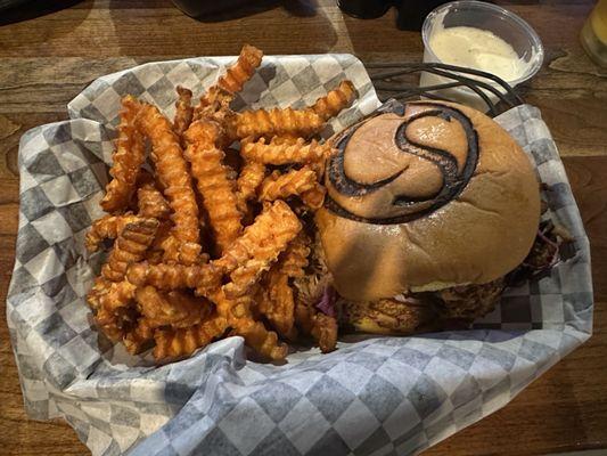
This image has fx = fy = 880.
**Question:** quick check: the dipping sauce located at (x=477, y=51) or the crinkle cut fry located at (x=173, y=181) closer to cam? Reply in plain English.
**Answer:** Looking at the dipping sauce located at (x=477, y=51) and the crinkle cut fry located at (x=173, y=181), the camera sits closer to the crinkle cut fry.

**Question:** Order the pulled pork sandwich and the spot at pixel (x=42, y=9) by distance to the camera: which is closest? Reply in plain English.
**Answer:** Comparing the pulled pork sandwich with the spot at pixel (x=42, y=9), the nearer to the camera is the pulled pork sandwich.

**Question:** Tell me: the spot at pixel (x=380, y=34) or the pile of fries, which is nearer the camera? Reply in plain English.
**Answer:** Comparing the spot at pixel (x=380, y=34) with the pile of fries, the nearer to the camera is the pile of fries.

